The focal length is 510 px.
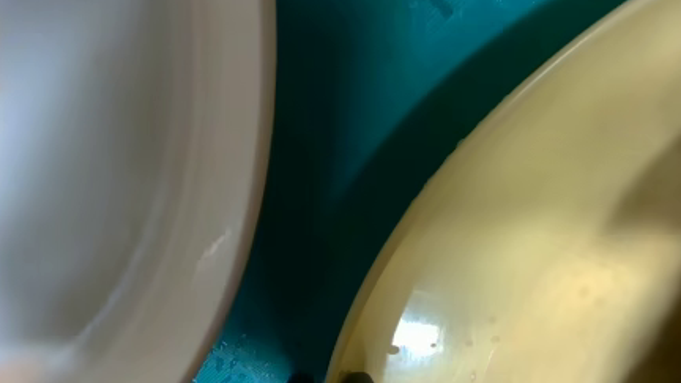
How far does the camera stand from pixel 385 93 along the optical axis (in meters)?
0.082

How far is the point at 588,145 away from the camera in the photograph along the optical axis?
8.7 cm

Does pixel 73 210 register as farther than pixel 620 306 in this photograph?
No

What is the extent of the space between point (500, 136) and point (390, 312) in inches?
1.38

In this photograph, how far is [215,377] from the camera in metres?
0.098

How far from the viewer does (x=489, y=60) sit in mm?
81

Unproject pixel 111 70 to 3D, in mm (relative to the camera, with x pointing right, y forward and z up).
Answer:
(-32, 70, 17)

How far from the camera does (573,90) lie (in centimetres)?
8.4

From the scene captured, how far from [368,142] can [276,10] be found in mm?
25

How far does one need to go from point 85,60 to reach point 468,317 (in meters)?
0.074

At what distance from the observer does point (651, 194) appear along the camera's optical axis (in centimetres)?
9.1

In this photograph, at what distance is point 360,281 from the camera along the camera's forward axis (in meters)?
0.092

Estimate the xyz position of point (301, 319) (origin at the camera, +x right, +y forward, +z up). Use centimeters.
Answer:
(-0.7, 9.5, -2.4)

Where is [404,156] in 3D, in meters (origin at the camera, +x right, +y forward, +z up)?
(0.010, 0.085, 0.006)

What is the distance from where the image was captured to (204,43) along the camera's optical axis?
0.071m

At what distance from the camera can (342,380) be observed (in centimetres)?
8.7

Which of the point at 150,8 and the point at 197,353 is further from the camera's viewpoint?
the point at 197,353

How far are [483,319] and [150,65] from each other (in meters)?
0.069

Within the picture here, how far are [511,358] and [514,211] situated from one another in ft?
0.100

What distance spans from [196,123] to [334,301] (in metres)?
0.041

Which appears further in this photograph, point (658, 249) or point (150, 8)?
point (658, 249)
